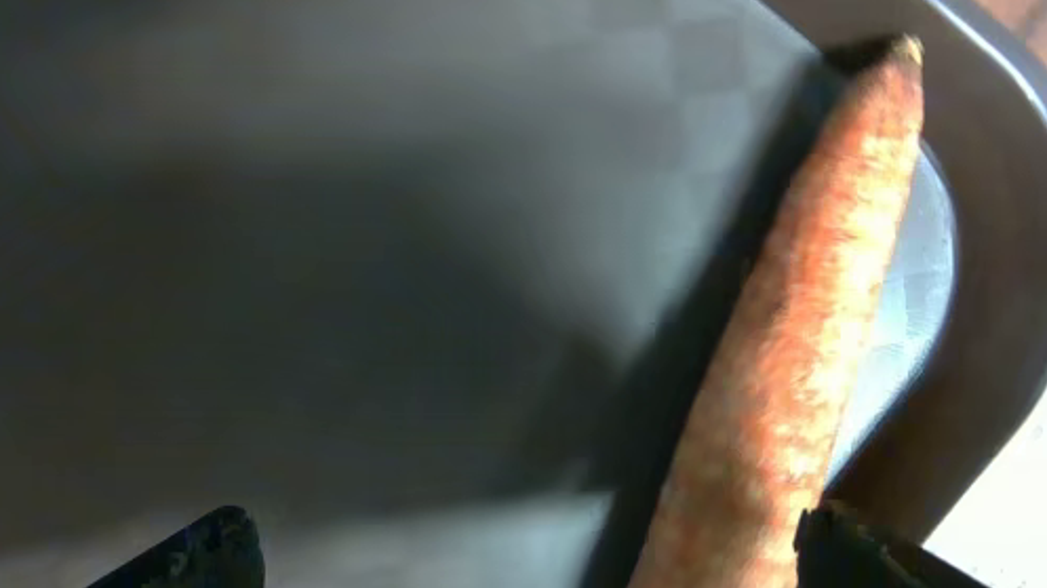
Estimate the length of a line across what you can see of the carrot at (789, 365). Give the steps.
Actual size ≈ 2.1 cm
Endpoints: (718, 344), (851, 384)
Size in the image = sqrt((851 - 718)^2 + (384 - 344)^2) = 139 px
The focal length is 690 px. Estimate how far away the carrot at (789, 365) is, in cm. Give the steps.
Depth = focal length * actual size / size in the image = 690 * 2.1 / 139 = 10.4 cm
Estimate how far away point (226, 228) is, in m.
0.119
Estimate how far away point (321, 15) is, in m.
0.113
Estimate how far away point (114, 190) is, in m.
0.117
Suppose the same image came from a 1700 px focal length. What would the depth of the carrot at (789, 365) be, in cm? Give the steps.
Depth = focal length * actual size / size in the image = 1700 * 2.1 / 139 = 25.7 cm
